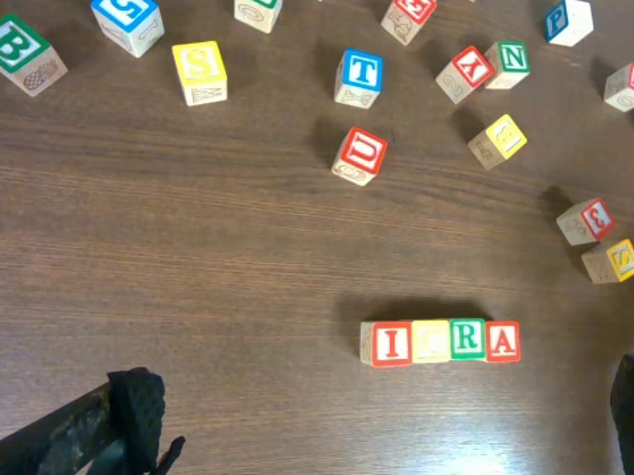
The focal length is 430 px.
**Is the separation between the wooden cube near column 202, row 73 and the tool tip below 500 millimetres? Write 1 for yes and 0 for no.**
1

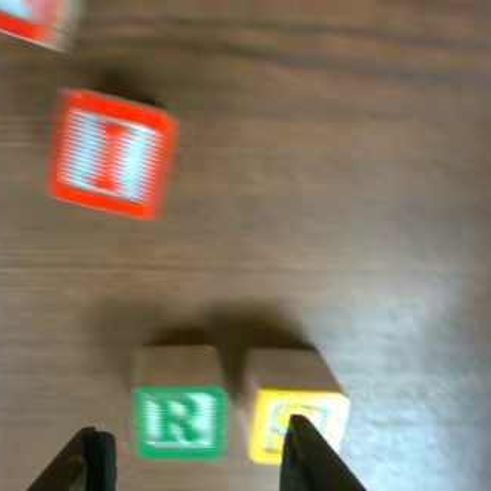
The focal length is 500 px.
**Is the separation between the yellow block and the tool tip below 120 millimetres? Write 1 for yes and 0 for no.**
1

